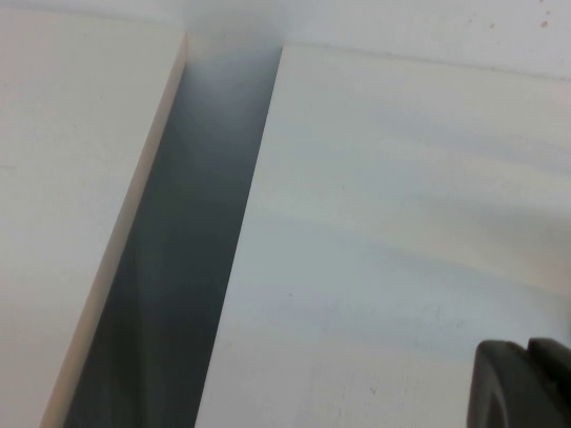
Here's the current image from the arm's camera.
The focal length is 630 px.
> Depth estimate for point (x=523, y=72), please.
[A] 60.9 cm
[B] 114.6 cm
A
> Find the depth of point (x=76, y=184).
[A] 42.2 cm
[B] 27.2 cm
A
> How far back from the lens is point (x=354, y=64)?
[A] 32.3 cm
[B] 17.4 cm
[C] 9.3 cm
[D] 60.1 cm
D
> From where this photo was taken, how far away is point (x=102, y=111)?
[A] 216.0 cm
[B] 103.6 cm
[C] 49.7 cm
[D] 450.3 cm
C
